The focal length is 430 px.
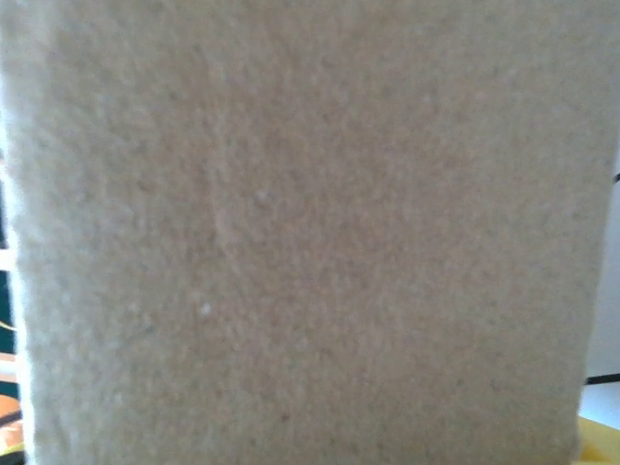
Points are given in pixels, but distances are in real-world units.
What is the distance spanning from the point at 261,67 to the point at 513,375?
0.050m

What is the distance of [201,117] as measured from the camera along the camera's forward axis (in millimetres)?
50

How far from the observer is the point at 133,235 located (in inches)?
2.00

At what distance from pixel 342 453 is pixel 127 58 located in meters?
0.055

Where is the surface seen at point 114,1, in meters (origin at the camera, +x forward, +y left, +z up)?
(0.047, 0.021, 0.025)

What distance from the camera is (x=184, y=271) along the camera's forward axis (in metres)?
0.052

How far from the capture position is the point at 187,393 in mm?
53

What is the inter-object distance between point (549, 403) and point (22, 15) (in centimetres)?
7.8

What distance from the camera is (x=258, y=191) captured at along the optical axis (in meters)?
0.052

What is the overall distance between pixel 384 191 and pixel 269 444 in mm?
36

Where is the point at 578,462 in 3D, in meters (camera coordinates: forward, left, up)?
(0.058, -0.037, -0.032)

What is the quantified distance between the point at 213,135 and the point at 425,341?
37 mm

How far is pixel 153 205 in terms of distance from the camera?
5.1cm

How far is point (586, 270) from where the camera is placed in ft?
0.184

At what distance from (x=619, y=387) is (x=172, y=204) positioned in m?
0.233

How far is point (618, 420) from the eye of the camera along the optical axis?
196 millimetres

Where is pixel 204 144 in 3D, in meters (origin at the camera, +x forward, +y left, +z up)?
(0.050, 0.012, 0.010)

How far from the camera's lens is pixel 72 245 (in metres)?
0.050
